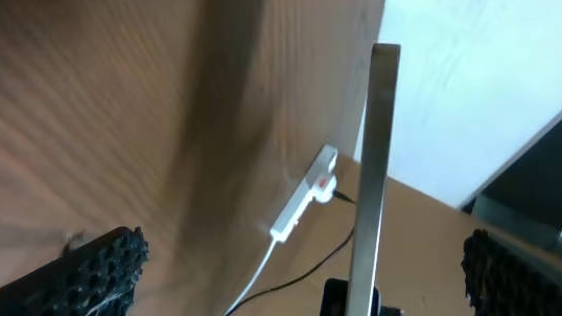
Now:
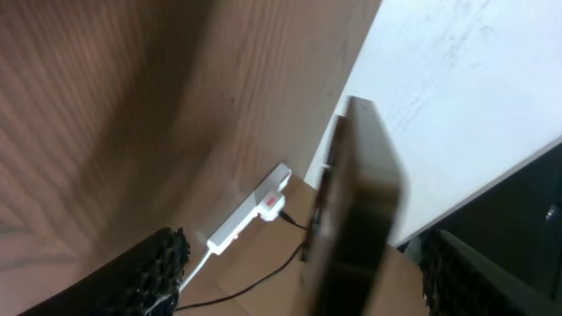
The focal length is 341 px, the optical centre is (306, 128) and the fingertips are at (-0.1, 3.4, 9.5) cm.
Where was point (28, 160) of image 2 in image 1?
[92, 174]
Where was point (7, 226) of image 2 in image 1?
[89, 234]
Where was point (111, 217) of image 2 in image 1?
[181, 222]
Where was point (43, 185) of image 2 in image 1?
[110, 195]
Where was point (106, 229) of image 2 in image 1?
[177, 231]
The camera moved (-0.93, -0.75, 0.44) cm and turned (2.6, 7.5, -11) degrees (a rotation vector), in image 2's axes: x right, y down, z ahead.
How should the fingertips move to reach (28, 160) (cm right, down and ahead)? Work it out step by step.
Same point in image 1: (92, 174)
Lens distortion: small, but the parallax is too slight for a reliable depth
Depth: about 17.4 cm
Right of the camera: about -14.4 cm
Down from the camera: about 1.7 cm
Offset = (right, down, depth) - fingertips = (-14.4, 1.7, 17.4) - (-0.1, 3.4, 9.5) = (-14.3, -1.7, 7.9) cm
Would closing now pinch that exact spot? no
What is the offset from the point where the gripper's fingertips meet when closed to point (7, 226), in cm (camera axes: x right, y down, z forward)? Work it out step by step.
Same point in image 1: (89, 234)
Lens distortion: small
Without the rotation = (89, 234) rotated by (-2.6, -7.5, 11) degrees = (-4, 210)
Disparity in y = 210 - 226 = -16 px
Pixels from centre = 210 - 128 = 82 px
Depth = (focal length * move down - pixels from centre * move ahead) / disparity = (341 * (-0.75) - 82 * 0.44) / (-16) = (-255.75 - 36.08) / (-16) = -291.83 / (-16) = 18.2 cm
Right of the camera: about -16.2 cm
Down from the camera: about 5.3 cm
Offset = (right, down, depth) - fingertips = (-16.2, 5.3, 18.2) - (-0.1, 3.4, 9.5) = (-16.1, 1.9, 8.7) cm
Would closing now pinch that exact spot? no
